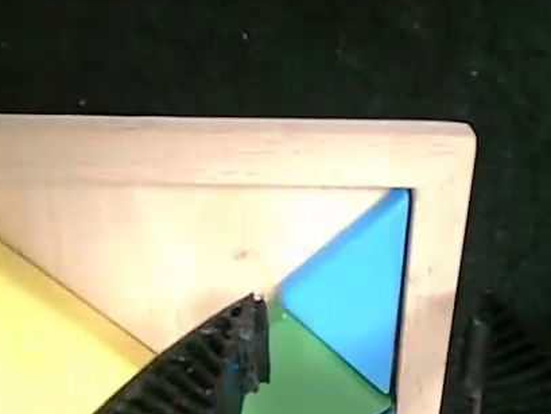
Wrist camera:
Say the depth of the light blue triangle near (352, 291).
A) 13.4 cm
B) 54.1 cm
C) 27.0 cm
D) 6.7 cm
A) 13.4 cm
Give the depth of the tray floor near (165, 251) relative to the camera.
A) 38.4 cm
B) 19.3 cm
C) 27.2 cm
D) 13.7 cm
D) 13.7 cm
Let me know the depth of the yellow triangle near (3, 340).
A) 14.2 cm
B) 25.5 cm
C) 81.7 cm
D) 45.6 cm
A) 14.2 cm
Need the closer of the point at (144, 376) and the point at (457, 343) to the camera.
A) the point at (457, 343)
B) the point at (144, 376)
B) the point at (144, 376)
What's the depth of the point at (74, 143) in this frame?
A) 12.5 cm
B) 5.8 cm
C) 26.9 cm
A) 12.5 cm
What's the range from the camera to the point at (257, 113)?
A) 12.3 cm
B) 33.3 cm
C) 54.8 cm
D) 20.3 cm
A) 12.3 cm
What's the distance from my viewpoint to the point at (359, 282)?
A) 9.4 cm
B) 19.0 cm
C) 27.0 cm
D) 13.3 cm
D) 13.3 cm
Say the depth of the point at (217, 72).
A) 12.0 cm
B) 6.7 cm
A) 12.0 cm
